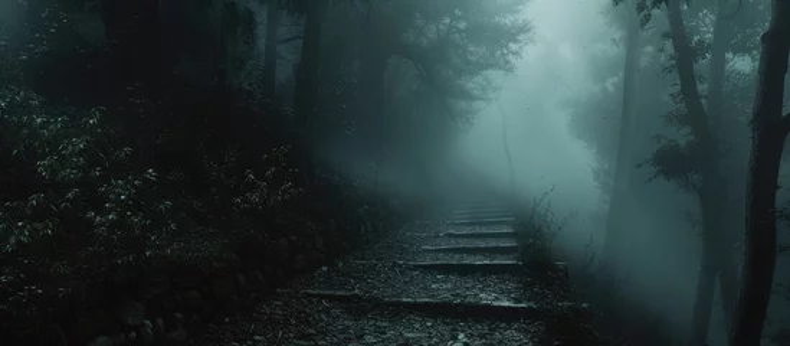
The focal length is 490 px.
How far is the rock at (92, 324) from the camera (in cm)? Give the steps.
Edges: (74, 333), (109, 315)
Real size ≈ 28.3 cm
Size in the image = √((109 - 74)² + (333 - 315)²) = 39 px
Distance = focal length · real size / size in the image = 490 · 28.3 / 39 = 355.6 cm
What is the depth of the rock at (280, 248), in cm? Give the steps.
Edges: (279, 238), (279, 262)
Real size ≈ 33.0 cm
Size in the image = 262 - 238 = 24 px
Distance = focal length · real size / size in the image = 490 · 33.0 / 24 = 673.8 cm
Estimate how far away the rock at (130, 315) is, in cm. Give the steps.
Edges: (119, 313), (145, 313)
Real size ≈ 21.2 cm
Size in the image = 145 - 119 = 26 px
Distance = focal length · real size / size in the image = 490 · 21.2 / 26 = 399.5 cm
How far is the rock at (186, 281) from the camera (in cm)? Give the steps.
Edges: (174, 280), (200, 282)
Real size ≈ 25.1 cm
Size in the image = √((200 - 174)² + (282 - 280)²) = 26 px
Distance = focal length · real size / size in the image = 490 · 25.1 / 26 = 473.0 cm
